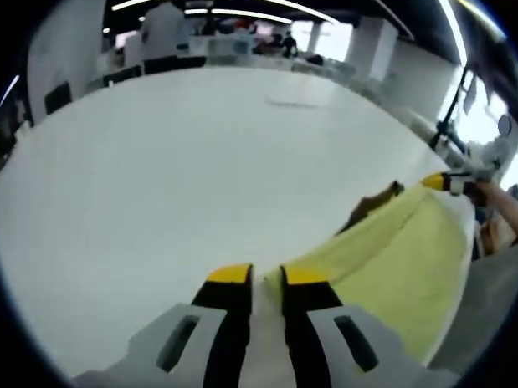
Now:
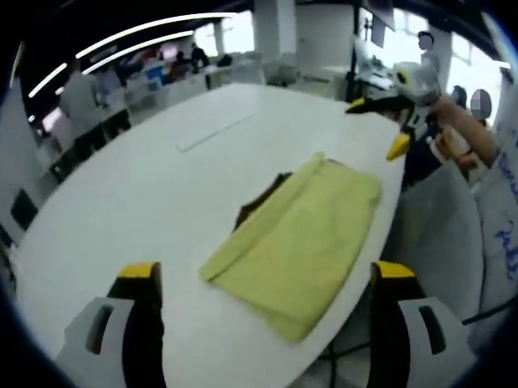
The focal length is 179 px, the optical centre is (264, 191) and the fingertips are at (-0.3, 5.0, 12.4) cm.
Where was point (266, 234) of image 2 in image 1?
[376, 254]
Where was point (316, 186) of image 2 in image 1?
[426, 215]
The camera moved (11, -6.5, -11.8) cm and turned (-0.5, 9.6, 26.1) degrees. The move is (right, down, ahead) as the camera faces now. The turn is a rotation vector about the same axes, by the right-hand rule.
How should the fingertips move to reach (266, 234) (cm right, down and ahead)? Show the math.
Match in image 1: (376, 254)
Lens distortion: too large to triangulate
Depth ≈ 28.8 cm
Right of the camera ≈ 0.4 cm
Down from the camera ≈ 7.2 cm
From the fingertips = (right, down, depth) - fingertips = (0.4, 7.2, 28.8) - (-0.3, 5.0, 12.4) = (0.7, 2.2, 16.4) cm
Between the fingers? no
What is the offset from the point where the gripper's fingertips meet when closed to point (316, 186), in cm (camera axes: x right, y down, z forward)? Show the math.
Match in image 1: (426, 215)
Lens distortion: too large to triangulate
Depth ≈ 35.6 cm
Right of the camera ≈ 10.8 cm
Down from the camera ≈ -0.9 cm
From the fingertips = (right, down, depth) - fingertips = (10.8, -0.9, 35.6) - (-0.3, 5.0, 12.4) = (11.1, -5.9, 23.2) cm
Between the fingers? no
